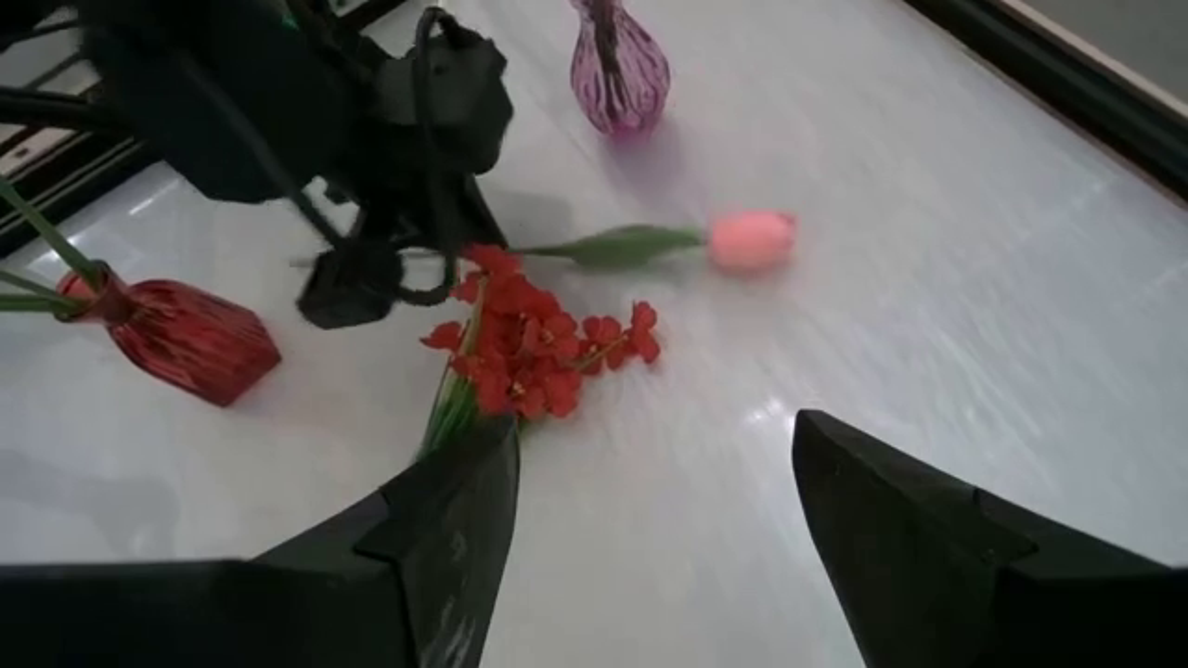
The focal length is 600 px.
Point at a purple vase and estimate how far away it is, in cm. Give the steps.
Position in the image: (622, 84)
Edge pixels: (570, 69), (669, 69)
Size in pixels = 669 - 570 = 99 px
Real size ~ 6.0 cm
Depth = focal length * real size / size in pixels = 600 * 6.0 / 99 = 36.4 cm
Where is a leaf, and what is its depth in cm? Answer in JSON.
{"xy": [622, 244], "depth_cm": 38.3}
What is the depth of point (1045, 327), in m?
0.302
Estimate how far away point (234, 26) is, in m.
0.191
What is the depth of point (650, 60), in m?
0.360
